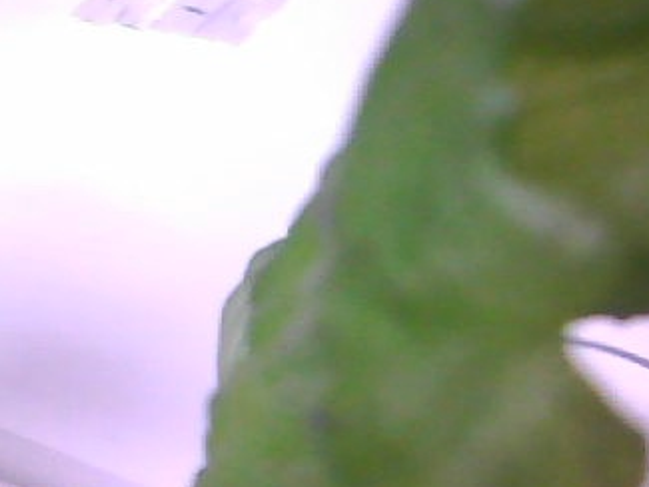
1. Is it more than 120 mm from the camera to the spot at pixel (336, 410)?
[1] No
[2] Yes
[1] No
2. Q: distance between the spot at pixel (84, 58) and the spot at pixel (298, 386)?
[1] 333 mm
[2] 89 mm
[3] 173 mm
[1] 333 mm
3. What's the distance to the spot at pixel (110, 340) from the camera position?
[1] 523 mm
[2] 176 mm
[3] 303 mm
[3] 303 mm
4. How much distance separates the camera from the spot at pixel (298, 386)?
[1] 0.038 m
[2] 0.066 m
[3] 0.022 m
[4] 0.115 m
[2] 0.066 m
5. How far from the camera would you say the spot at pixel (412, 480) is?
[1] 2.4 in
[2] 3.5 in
[1] 2.4 in
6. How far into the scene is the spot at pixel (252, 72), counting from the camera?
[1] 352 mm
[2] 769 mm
[1] 352 mm
